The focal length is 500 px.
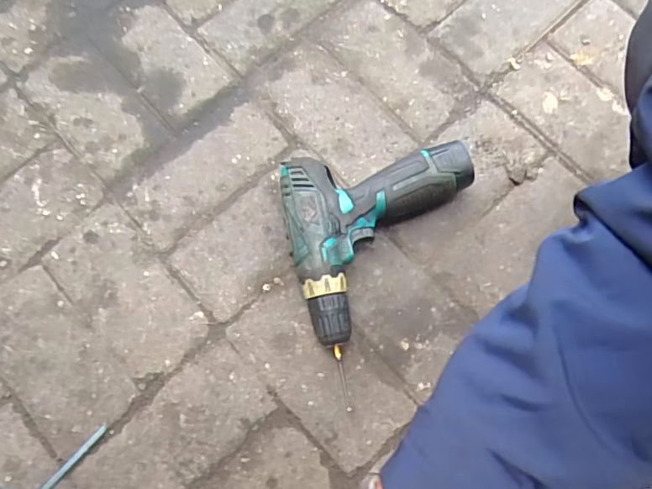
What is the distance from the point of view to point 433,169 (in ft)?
1.630

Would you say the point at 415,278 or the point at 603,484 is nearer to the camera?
the point at 603,484

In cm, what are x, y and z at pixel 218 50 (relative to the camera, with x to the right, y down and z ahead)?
(-13.1, -23.5, 60.3)

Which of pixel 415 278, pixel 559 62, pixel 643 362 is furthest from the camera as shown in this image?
pixel 559 62

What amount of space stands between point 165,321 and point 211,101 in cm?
26.1

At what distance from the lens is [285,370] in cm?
50.7

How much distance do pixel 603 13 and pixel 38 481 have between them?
2.653ft

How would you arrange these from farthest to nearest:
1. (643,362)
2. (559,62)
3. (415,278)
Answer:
(559,62), (415,278), (643,362)

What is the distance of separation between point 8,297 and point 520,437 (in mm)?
530

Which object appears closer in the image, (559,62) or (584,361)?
(584,361)

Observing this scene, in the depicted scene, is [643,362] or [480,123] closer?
[643,362]

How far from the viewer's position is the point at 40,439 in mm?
499

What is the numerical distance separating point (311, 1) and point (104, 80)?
26.9 centimetres

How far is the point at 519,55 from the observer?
0.591m

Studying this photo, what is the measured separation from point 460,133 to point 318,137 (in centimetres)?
16.1

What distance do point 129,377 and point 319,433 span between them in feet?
0.666

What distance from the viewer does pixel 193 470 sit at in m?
0.489

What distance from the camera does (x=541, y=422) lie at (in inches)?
9.12

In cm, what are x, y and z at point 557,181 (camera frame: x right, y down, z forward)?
(25.5, -7.0, 54.7)

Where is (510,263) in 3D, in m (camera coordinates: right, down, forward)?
(0.196, 0.020, 0.527)

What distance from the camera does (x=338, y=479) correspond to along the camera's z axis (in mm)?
481

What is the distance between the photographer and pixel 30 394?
509mm

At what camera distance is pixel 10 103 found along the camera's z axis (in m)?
0.592
